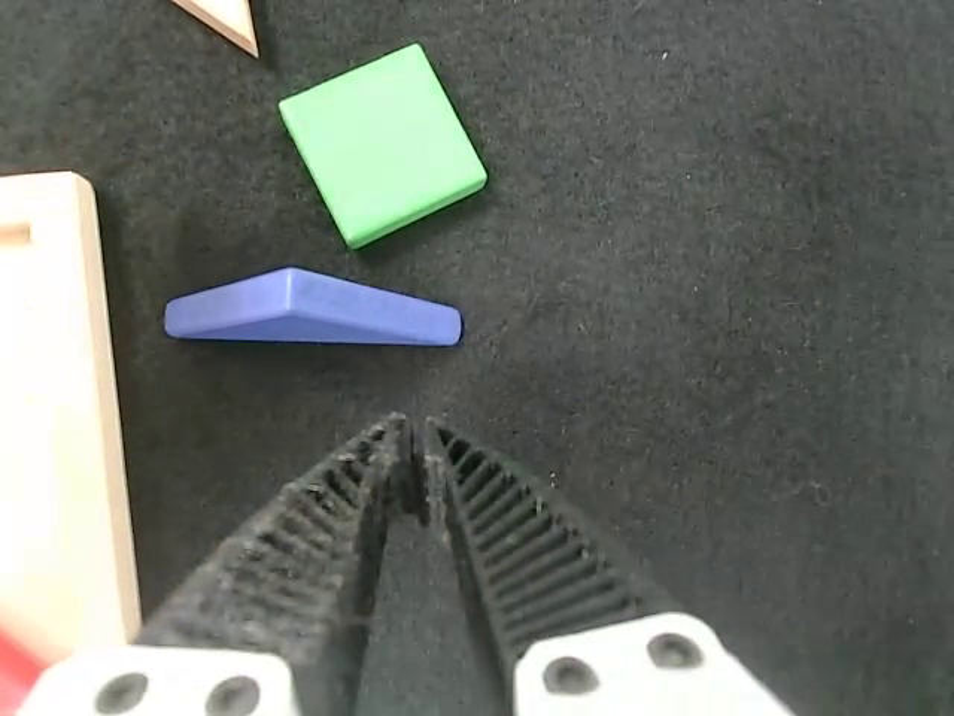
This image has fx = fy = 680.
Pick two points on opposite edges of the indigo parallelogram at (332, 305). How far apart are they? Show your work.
Actual size ≈ 6.6 cm
Endpoints: (169, 302), (457, 309)
Size in pixels = √((457 - 169)² + (309 - 302)²) = 288 px
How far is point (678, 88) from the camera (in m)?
0.174
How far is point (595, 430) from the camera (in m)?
0.165
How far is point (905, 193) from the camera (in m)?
0.176
